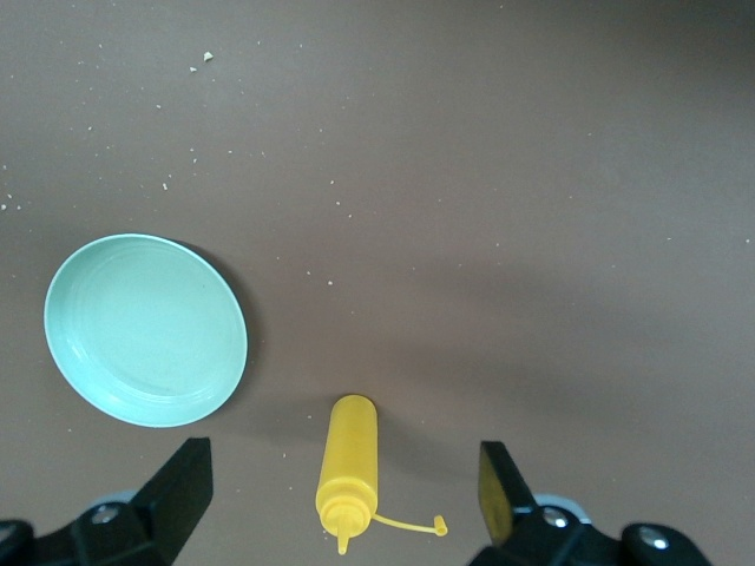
Of the mint-green plate and the yellow bottle, nearest the camera position is the yellow bottle.
The real-world distance between the yellow bottle @ [347, 489] and the mint-green plate @ [145, 329] is approximately 0.267 metres.
The real-world width of the mint-green plate is close to 0.198 metres.
